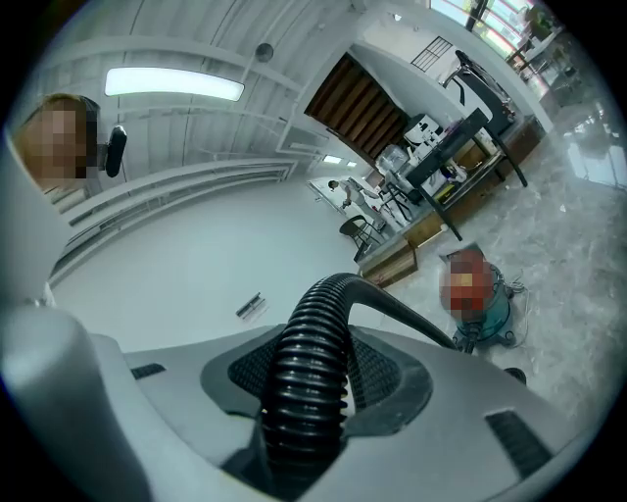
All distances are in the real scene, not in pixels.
The Euclidean distance from the spot at pixel x=264, y=152 to the spot at pixel x=339, y=231 measures 2.07 m.
Measured from the camera, the closer of the spot at pixel x=296, y=125 and the spot at pixel x=339, y=231 is the spot at pixel x=296, y=125.
Of the spot at pixel x=255, y=269 and the spot at pixel x=258, y=179, the more distant from the viewpoint is the spot at pixel x=258, y=179.
The straight-line distance between the spot at pixel x=260, y=167 and the spot at pixel x=255, y=269 is 1.65 m.
Judging by eye, the spot at pixel x=348, y=267 is 2.45 m from the camera.
The distance from the camera to the spot at pixel x=260, y=167 is 2.10 m.
